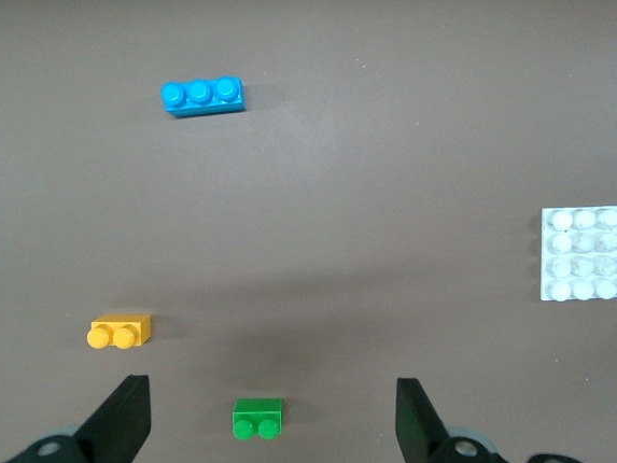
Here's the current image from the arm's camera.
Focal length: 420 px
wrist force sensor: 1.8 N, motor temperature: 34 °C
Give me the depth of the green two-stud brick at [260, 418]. around 0.534 metres
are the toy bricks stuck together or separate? separate, spread apart
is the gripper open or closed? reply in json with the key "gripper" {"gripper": "open"}
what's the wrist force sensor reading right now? 1.8 N
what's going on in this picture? a robot gripper is positioned over a plain grey-brown surface with a few toy building bricks in different colours spread around on it.
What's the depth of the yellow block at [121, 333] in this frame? around 0.507 metres
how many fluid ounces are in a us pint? there are 16 us fluid ounces in a us pint.
